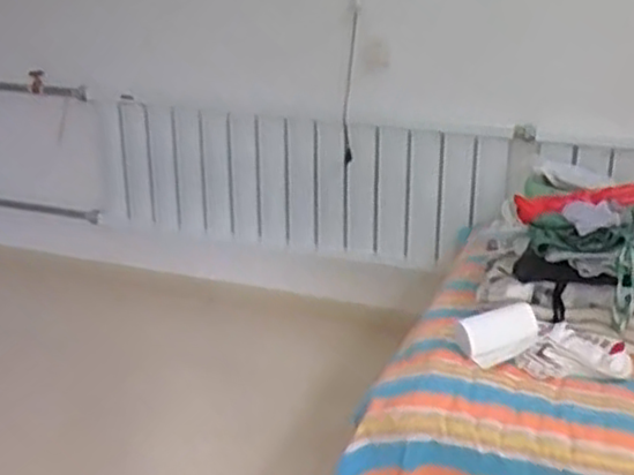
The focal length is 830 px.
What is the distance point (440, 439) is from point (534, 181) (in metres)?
1.08

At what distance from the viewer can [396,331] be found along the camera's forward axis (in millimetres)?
2657

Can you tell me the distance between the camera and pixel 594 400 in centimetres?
175.7

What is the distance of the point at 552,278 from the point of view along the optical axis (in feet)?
6.54

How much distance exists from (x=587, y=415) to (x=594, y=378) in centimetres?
14.4

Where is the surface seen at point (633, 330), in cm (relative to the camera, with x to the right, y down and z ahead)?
(76.6, 22.5, 195.3)

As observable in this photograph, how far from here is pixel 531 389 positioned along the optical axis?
1.80 m

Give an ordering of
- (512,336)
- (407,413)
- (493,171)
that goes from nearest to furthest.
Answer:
(407,413) < (512,336) < (493,171)

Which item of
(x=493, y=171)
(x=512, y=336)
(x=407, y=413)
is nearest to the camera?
(x=407, y=413)

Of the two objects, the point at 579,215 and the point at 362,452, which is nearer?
the point at 362,452

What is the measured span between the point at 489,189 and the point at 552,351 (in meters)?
1.06

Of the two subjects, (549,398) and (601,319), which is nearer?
(549,398)

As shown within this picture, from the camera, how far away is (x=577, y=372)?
1844 mm

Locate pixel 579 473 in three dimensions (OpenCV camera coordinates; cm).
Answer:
(51.2, 46.1, 159.1)

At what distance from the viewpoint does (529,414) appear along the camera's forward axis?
1699 mm

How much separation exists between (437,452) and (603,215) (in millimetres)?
749

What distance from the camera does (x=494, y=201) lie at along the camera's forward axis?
2.90 meters

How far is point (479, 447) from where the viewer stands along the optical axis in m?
1.64

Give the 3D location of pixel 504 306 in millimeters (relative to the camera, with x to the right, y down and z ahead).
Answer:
(459, 169, 2002)

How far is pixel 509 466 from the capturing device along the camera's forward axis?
5.321 feet

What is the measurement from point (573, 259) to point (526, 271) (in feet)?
0.40

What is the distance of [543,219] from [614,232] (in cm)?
23.5
